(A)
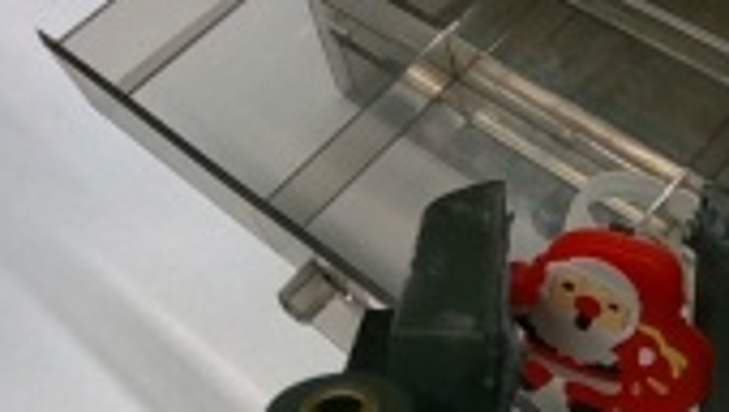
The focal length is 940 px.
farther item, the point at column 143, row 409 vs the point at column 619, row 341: the point at column 143, row 409
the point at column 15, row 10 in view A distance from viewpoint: 41.5 cm
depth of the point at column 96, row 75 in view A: 23.9 cm
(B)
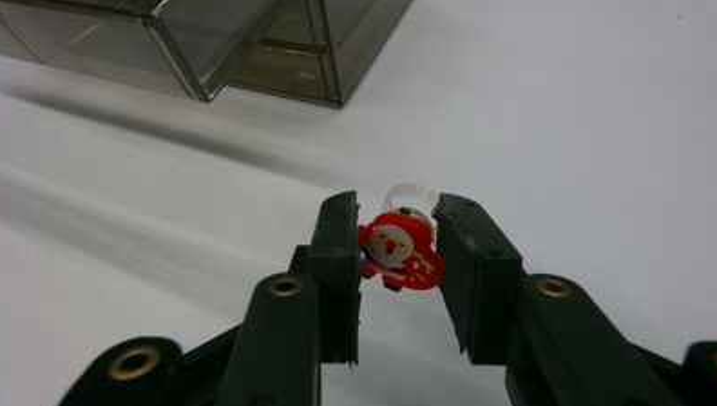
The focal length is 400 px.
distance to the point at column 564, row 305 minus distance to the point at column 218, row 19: -6.1 cm
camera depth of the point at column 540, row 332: 6.1 cm
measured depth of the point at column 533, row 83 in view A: 23.6 cm
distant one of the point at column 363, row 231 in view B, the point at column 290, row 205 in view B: the point at column 290, row 205 in view B
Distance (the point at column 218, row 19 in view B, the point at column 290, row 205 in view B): 8.4 cm
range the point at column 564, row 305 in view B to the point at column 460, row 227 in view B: 2.6 cm
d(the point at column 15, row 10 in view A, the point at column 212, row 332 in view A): 19.1 cm
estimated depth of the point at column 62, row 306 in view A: 32.0 cm
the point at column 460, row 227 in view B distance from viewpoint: 8.4 cm
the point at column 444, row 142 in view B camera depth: 19.6 cm
